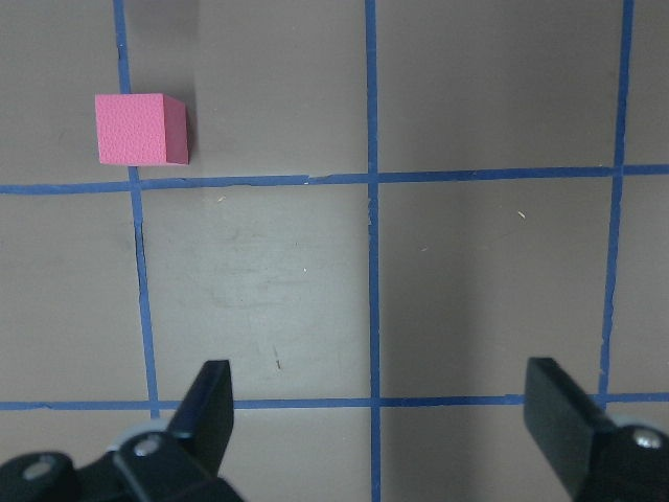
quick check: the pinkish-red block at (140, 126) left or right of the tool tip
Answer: left
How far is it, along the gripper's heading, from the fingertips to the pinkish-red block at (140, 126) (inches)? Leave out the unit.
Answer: 11.3
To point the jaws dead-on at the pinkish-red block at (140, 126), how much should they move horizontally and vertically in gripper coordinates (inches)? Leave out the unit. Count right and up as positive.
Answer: -7.7, 3.5
